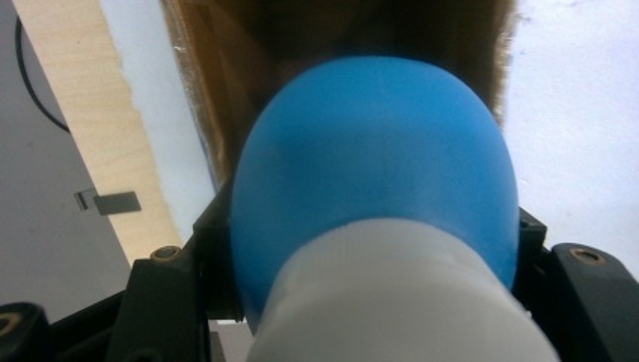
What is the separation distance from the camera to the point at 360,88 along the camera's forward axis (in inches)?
3.08

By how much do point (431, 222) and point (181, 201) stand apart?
0.939ft

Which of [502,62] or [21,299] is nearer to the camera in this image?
[502,62]

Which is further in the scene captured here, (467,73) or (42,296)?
(42,296)

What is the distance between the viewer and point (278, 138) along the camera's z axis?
80 mm

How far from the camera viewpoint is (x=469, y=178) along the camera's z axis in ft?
0.246

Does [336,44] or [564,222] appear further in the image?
[564,222]

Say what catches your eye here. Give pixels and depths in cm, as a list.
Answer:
- bottle (377, 174): 7.2 cm

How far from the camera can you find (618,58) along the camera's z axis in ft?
0.793

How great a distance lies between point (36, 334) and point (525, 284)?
0.386 ft

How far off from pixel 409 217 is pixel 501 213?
0.086 ft

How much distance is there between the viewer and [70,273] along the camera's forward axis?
3.860ft

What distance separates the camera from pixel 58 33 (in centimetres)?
26.7

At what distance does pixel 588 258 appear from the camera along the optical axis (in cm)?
8.1

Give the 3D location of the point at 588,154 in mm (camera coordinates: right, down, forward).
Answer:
(223, -22, 269)

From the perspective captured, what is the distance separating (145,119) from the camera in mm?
282

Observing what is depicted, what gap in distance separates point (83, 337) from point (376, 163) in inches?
3.14

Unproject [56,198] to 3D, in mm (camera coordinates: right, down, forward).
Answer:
(-856, 55, 1054)
